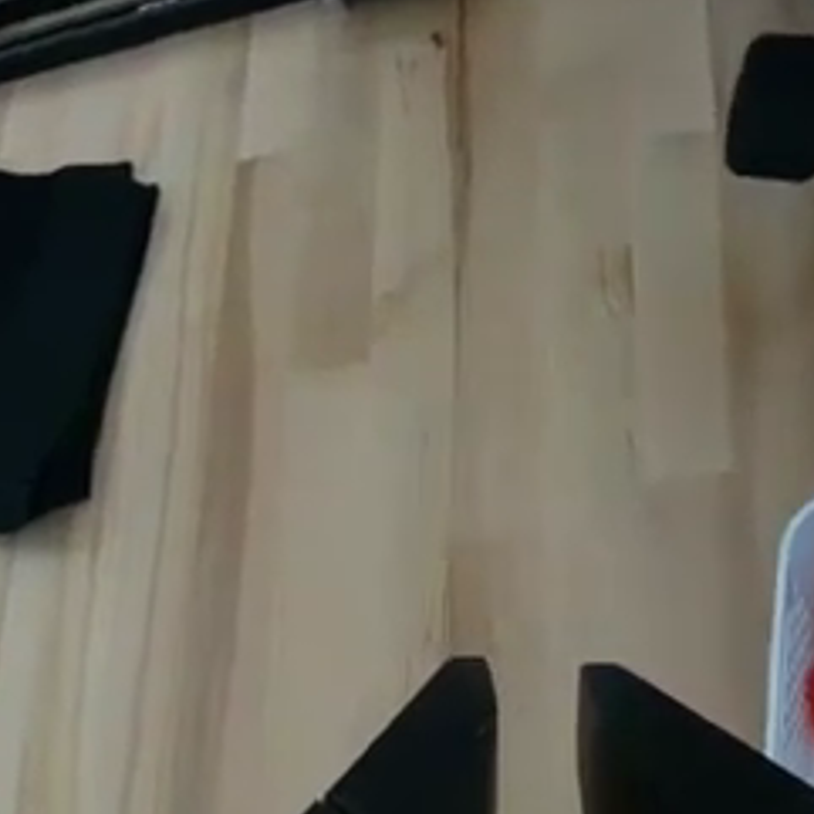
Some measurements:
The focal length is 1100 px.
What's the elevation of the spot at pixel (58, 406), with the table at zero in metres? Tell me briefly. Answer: Relative to the table, the height of the spot at pixel (58, 406) is 0.019 meters.
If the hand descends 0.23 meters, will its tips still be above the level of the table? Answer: Yes.
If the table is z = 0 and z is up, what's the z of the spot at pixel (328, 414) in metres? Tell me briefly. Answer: Relative to the table, the height of the spot at pixel (328, 414) is 0.000 meters.
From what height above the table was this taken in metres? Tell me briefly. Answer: The camera is 0.469 meters above the table.
